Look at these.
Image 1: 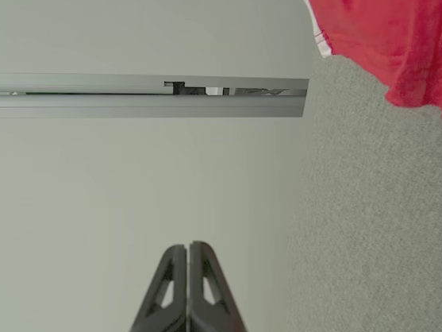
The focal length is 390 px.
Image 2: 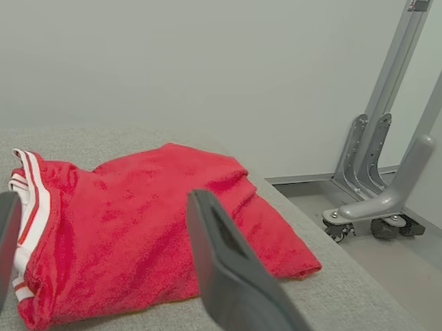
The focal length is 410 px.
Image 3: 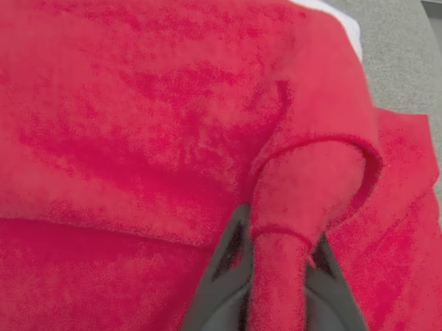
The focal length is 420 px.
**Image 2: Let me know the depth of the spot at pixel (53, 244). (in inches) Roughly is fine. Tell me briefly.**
9 inches or so.

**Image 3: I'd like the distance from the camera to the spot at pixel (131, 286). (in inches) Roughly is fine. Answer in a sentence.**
The camera is 6 inches from the spot at pixel (131, 286).

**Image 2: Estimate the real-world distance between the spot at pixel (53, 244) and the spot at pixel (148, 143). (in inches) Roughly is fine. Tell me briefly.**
Straight line: 10 inches.

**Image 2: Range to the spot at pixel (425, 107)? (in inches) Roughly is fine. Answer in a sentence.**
The camera is 39 inches from the spot at pixel (425, 107).

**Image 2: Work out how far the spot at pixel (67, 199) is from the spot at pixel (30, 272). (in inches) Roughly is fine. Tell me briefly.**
Roughly 3 inches.

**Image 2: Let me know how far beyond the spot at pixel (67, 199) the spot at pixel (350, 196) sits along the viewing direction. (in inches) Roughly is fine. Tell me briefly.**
Around 34 inches, I think.

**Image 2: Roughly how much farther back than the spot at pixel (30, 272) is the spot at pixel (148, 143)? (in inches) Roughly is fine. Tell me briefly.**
Approximately 10 inches.

